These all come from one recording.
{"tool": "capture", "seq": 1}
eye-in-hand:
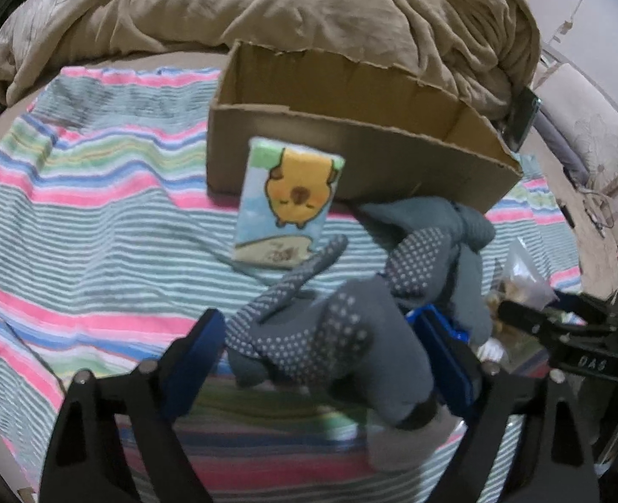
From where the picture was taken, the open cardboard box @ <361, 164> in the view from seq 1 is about 148 millimeters away.
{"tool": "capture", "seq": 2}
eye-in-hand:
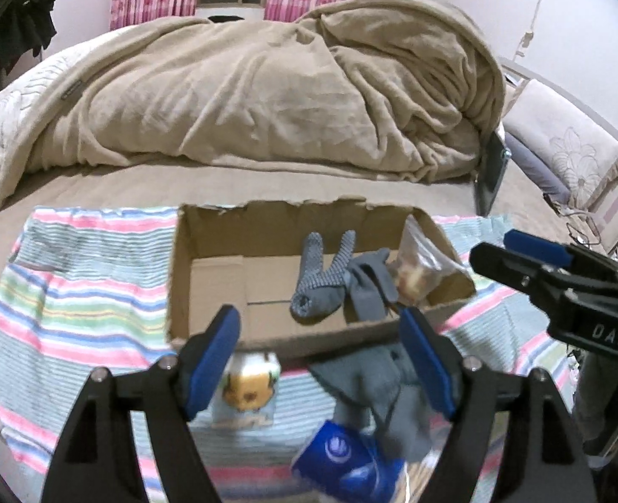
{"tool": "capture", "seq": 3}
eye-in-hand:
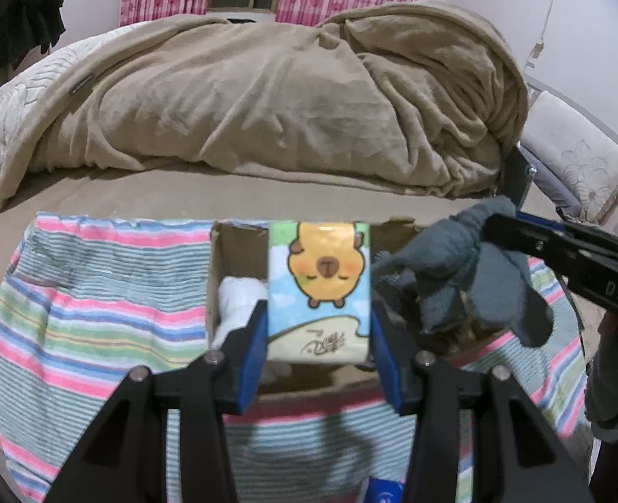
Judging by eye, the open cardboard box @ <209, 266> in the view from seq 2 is 243 millimeters from the camera.
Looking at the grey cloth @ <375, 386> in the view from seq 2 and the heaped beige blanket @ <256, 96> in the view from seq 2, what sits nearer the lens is the grey cloth.
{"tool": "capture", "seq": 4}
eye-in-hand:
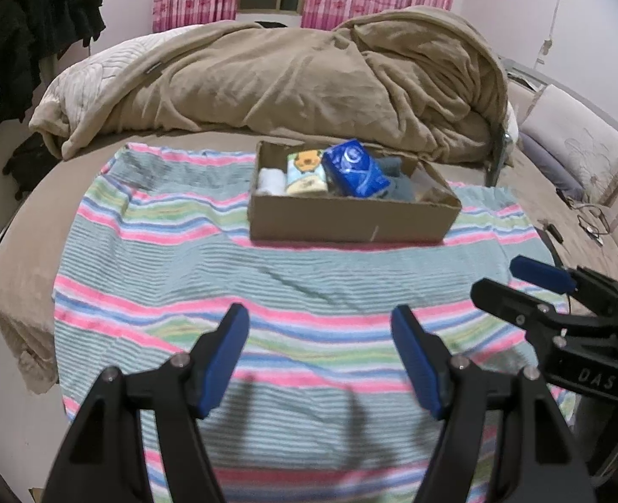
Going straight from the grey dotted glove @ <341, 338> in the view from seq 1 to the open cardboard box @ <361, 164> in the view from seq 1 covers 107 millimeters.
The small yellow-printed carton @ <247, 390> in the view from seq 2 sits 142 millimeters from the camera.
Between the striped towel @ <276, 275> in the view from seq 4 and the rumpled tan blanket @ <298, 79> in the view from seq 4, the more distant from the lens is the rumpled tan blanket.
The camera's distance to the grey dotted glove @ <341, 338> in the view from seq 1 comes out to 81 millimeters.
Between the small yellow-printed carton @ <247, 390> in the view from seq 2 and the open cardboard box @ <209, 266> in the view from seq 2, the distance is 137 millimeters.
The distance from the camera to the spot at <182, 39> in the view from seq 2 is 377 millimeters.
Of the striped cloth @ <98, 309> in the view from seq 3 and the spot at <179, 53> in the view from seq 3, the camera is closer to the striped cloth @ <98, 309> in the view from seq 3.
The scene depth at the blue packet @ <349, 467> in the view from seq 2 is 129 millimeters.
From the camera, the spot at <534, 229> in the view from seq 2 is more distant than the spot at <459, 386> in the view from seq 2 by 456 millimeters.
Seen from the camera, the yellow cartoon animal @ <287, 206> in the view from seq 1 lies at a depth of 123 millimeters.
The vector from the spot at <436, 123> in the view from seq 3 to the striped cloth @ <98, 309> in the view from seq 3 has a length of 543 millimeters.
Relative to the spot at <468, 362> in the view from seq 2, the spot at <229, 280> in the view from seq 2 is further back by 170 millimeters.
